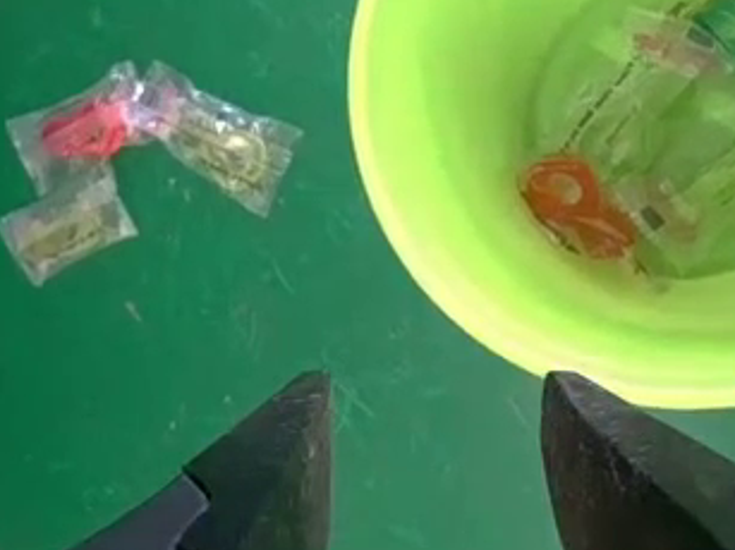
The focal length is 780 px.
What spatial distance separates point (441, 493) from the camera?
310 mm

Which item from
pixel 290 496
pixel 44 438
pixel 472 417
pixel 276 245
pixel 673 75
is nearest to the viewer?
pixel 290 496

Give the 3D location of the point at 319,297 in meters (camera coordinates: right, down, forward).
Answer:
(-0.020, 0.009, 0.324)

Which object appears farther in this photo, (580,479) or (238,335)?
(238,335)

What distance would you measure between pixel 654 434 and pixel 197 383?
290 mm

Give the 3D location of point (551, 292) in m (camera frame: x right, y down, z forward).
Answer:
(0.051, 0.005, 0.216)

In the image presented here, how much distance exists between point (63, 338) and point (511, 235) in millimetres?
244

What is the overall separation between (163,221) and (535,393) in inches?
7.06

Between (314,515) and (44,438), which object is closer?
(314,515)

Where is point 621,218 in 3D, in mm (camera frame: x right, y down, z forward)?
(86, -19, 262)

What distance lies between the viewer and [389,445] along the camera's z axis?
0.317 meters

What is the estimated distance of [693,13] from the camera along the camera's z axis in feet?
0.825

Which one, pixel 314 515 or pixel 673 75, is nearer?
pixel 314 515

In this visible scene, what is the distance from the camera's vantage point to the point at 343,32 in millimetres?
311

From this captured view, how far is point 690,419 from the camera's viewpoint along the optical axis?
10.70 inches

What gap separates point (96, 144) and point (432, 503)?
0.217 m

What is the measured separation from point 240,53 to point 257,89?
0.057 feet

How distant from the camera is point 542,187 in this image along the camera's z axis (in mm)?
264

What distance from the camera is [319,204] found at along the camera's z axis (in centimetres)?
32.1

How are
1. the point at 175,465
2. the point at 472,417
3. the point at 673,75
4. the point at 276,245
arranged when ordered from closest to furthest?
the point at 673,75 < the point at 472,417 < the point at 276,245 < the point at 175,465

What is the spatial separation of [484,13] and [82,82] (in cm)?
21.3

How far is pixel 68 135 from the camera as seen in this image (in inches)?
14.31

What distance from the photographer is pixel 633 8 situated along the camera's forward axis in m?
0.257
